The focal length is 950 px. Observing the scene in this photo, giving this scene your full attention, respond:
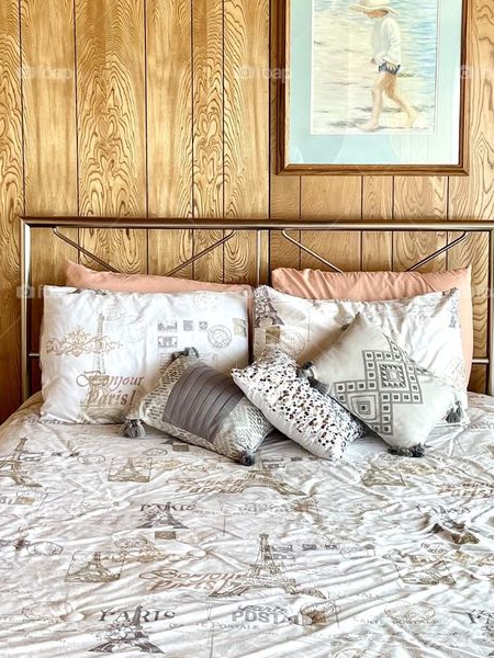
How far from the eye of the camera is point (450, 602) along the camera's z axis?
6.11ft

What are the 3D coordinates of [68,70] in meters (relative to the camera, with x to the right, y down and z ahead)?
(-0.64, -0.93, 3.32)

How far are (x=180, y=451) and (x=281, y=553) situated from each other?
711 millimetres

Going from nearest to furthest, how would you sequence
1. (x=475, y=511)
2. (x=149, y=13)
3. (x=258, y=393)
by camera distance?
(x=475, y=511)
(x=258, y=393)
(x=149, y=13)

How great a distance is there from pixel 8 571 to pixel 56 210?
1.71m

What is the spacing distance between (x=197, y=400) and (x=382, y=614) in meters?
1.09

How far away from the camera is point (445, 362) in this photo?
299 cm

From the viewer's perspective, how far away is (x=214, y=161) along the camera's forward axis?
3364mm

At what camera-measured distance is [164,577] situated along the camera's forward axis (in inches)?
77.3

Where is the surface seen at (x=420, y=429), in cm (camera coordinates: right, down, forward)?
(49, 28, 271)

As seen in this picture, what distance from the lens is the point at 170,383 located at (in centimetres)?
288

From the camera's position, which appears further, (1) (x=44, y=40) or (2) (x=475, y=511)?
(1) (x=44, y=40)

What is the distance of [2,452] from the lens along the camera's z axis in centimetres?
269

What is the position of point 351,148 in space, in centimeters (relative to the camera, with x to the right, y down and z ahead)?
(37, -64, 332)

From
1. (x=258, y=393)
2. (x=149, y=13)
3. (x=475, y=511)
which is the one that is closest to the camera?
(x=475, y=511)

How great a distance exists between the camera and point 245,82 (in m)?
3.31

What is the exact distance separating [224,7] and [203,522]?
1883 mm

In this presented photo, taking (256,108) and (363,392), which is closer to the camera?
(363,392)

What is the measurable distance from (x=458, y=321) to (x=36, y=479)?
142 centimetres

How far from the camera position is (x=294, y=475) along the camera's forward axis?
254 centimetres

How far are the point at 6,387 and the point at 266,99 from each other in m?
1.42

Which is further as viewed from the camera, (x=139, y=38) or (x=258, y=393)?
(x=139, y=38)

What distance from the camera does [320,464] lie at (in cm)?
262
